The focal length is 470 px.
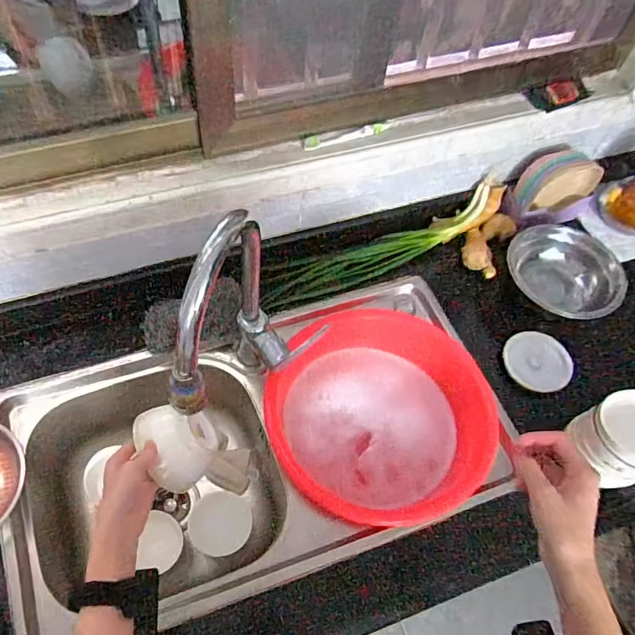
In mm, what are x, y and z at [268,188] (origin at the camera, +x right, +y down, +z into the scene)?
(-79, -186, 750)

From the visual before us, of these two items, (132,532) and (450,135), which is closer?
(132,532)

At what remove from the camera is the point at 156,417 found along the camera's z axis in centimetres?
54.2

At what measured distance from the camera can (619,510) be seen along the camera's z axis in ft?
4.245

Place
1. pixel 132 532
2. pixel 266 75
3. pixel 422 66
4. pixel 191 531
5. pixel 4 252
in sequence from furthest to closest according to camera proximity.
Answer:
pixel 422 66 → pixel 266 75 → pixel 191 531 → pixel 4 252 → pixel 132 532

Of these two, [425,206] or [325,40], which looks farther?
[425,206]

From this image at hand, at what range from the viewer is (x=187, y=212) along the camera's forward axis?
0.721m

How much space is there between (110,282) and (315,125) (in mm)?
393

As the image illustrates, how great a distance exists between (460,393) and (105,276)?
600 millimetres

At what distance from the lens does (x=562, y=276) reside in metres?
0.905

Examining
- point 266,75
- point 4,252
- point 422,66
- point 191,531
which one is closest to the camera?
point 4,252

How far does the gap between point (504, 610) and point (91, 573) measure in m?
1.269

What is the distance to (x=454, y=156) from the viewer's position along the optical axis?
0.861 meters

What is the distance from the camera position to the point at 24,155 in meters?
0.745

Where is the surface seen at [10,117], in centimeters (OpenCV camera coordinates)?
(-57.8, -36.4, 90.0)

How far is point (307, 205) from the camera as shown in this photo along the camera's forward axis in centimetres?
80.5

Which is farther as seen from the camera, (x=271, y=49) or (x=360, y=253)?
(x=360, y=253)

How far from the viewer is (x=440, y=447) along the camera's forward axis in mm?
769

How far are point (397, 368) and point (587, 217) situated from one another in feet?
1.724

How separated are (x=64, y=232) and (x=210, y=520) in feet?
1.626

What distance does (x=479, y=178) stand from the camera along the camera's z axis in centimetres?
92.9

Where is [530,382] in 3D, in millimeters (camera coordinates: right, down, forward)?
(339, 115, 799)

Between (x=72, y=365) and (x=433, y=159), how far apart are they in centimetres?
67.7
